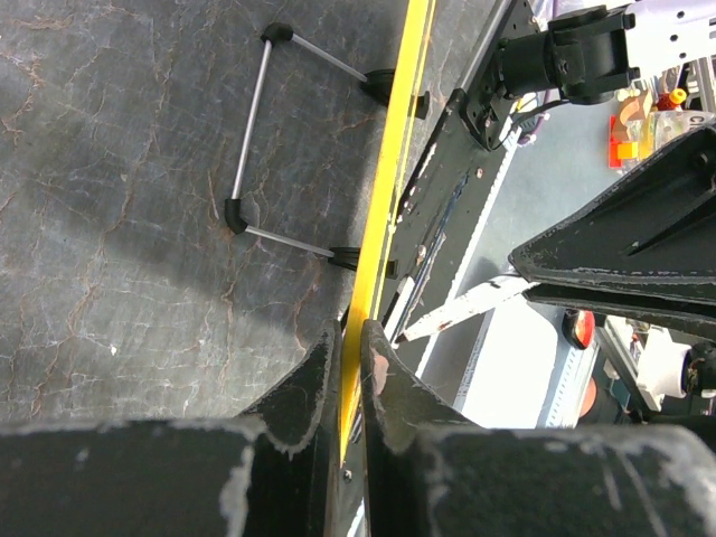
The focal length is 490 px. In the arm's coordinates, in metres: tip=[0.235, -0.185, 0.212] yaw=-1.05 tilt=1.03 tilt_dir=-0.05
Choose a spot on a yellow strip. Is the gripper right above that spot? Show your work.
Yellow strip: at (407, 78)
Going straight down, the gripper lands at: (133, 281)
Offset right in the image ≈ 0.021 m
Offset up in the image ≈ 0.079 m
Image right, in the arm's axes = (cos(yaw), sin(yaw)) = (cos(-1.05), sin(-1.05)) = (0.498, -0.867)
Image up, in the arm's axes = (-sin(yaw), cos(yaw)) = (0.867, 0.498)
Move = offset right · image right + offset up · image up = 0.021 · (0.498, -0.867) + 0.079 · (0.867, 0.498) = (0.079, 0.021) m
Goal = tip + move = (0.235, -0.185) + (0.079, 0.021) = (0.314, -0.164) m
Length of the move = √(0.079² + 0.021²) = 0.082 m
Lined up (within 0.02 m)? 0.082 ≥ 0.02, so no
